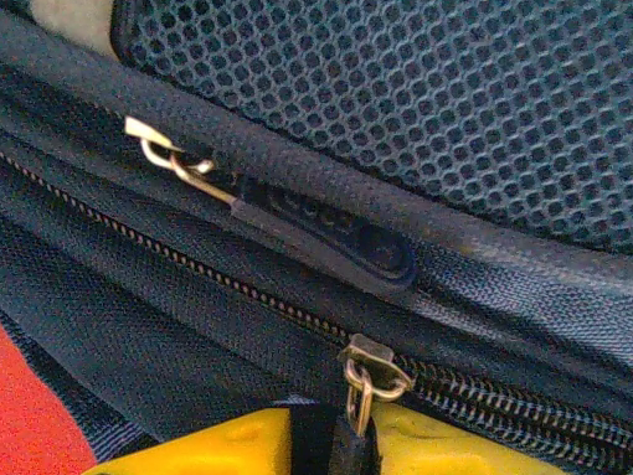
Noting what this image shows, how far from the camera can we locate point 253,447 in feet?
0.24

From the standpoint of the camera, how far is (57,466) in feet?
0.35

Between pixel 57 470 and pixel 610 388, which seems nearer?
pixel 610 388

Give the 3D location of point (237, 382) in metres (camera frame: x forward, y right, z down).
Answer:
(0.089, -0.014, 0.027)

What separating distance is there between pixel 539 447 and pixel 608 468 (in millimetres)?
13

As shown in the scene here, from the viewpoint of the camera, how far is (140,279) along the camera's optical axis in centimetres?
9.1

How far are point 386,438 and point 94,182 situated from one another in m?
0.07

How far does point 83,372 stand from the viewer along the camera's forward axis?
0.306 ft

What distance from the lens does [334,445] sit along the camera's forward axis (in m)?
0.08

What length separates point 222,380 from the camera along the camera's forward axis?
89 millimetres

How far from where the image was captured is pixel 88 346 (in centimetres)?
9.2

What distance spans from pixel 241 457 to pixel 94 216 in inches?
2.02

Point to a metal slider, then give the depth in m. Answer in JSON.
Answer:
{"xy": [372, 367], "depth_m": 0.079}

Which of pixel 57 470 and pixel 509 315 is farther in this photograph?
pixel 57 470

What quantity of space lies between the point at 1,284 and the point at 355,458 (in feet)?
0.24

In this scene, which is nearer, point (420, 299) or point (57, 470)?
point (420, 299)

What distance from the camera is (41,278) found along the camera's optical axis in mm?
93

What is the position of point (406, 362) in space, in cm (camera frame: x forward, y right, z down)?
(8.4, 1.6, 2.2)
